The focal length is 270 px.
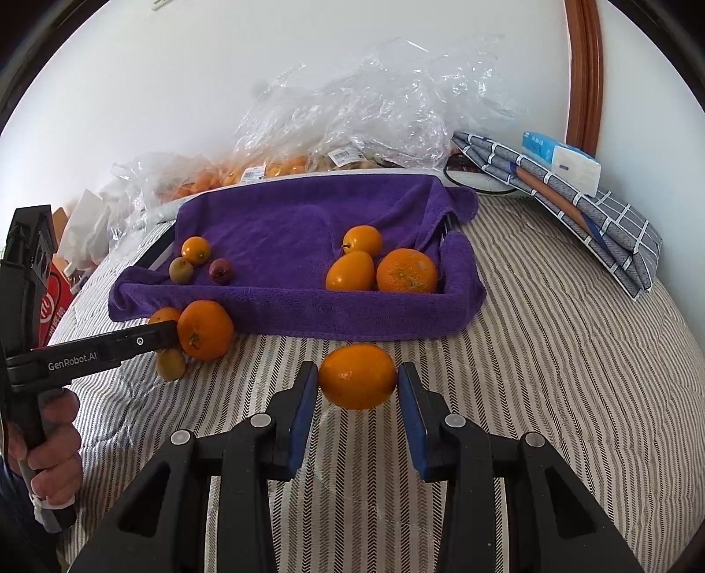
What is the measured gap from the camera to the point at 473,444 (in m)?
0.07

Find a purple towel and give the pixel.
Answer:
(283, 230)

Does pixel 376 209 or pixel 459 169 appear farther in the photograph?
pixel 459 169

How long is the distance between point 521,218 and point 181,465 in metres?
0.37

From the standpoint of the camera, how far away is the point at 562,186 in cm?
21.3

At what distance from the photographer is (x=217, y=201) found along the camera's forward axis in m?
0.34

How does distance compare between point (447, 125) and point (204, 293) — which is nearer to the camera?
point (204, 293)

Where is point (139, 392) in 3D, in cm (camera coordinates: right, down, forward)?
(-17.7, 7.6, 15.9)

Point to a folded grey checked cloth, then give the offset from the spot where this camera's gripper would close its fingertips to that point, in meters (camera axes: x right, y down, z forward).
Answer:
[573, 207], offset (0.231, -0.135, 0.082)

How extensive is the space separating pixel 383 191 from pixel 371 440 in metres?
0.26

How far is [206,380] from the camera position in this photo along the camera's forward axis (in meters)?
0.17

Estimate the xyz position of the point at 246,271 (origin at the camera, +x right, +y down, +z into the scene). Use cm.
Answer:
(-10.3, -2.6, 24.1)

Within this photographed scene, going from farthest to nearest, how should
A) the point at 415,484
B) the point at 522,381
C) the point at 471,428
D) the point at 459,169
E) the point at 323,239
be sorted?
the point at 459,169
the point at 323,239
the point at 522,381
the point at 415,484
the point at 471,428

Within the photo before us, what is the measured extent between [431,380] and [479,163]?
305mm

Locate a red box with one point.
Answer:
(54, 300)

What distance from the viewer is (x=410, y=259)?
0.18m

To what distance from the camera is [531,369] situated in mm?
148

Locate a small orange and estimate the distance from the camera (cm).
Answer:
(357,375), 11.1 cm

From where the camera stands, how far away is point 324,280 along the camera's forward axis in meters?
0.22

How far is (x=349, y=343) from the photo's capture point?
0.18 meters

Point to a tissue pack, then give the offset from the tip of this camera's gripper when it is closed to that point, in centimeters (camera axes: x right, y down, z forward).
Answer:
[562, 161], offset (27.7, -22.3, 12.4)

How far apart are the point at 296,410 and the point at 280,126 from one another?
477 millimetres
